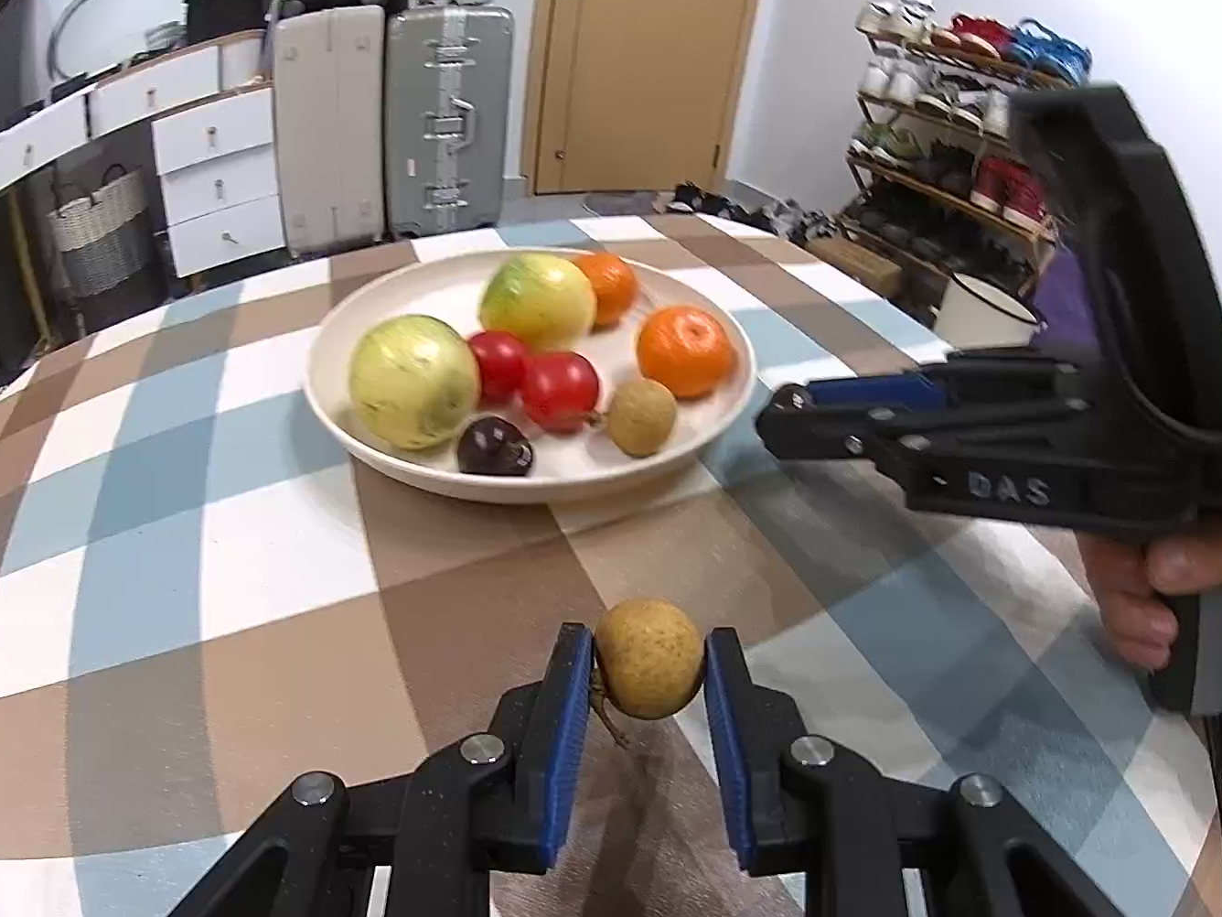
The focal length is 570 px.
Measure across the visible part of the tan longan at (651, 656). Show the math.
Actual size ≈ 2.7 cm
Opposite edges: (643, 598), (660, 719)
Apparent size = √((660 - 643)² + (719 - 598)²) = 122 px
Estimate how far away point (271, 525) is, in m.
0.172
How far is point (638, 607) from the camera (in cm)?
12.1
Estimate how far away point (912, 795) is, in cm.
6.9
